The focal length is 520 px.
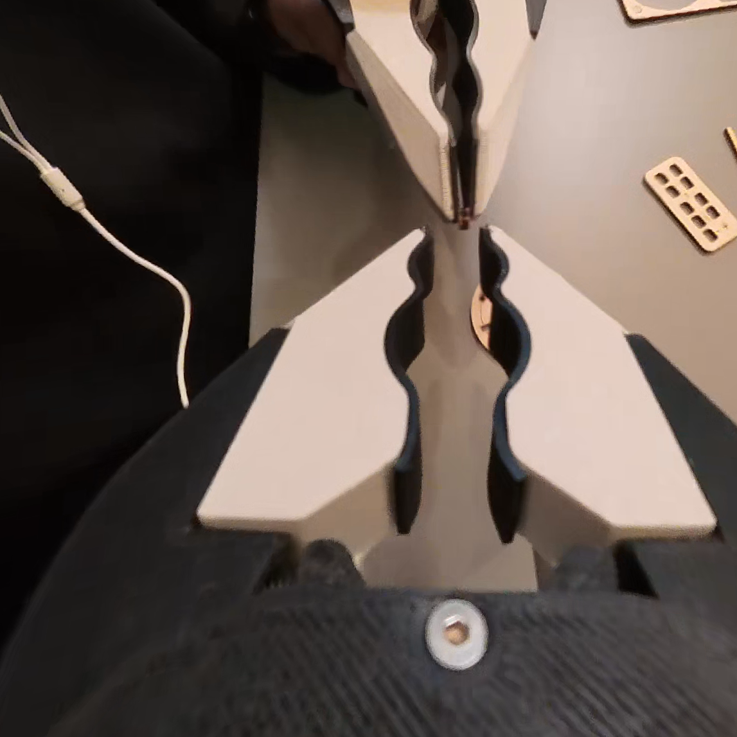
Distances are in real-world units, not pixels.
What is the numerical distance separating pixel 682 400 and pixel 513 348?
3.2 cm

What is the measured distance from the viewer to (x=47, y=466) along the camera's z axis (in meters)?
0.22

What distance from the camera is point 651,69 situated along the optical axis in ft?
0.82

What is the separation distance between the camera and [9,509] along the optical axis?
0.731ft

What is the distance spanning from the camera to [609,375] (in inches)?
3.16

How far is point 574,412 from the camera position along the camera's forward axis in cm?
7.6

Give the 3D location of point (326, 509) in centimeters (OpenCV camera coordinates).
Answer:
(-0.4, 1.7, 7.1)

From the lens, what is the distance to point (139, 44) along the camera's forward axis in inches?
9.04

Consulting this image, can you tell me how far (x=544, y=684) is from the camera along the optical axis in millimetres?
50

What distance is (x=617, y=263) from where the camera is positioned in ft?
0.79

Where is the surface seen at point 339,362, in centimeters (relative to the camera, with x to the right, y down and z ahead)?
(-0.4, -0.2, 9.1)

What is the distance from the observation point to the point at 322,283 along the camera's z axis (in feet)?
0.87

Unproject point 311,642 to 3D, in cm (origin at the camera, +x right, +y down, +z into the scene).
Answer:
(-0.4, 2.5, 5.6)
